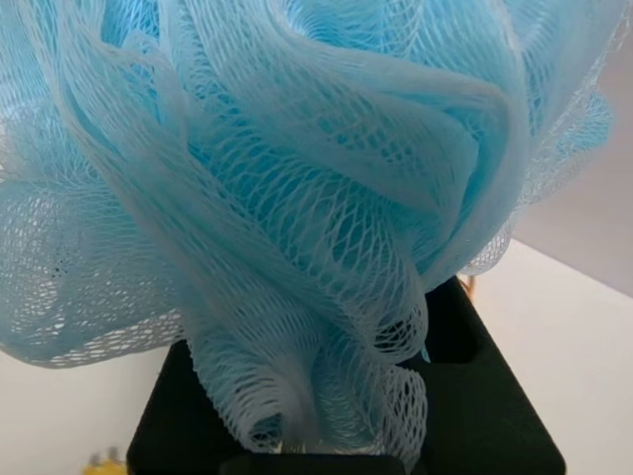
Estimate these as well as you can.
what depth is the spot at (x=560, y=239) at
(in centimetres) about 42.7cm
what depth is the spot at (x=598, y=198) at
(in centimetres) about 38.4cm
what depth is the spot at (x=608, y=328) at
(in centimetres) about 42.2cm
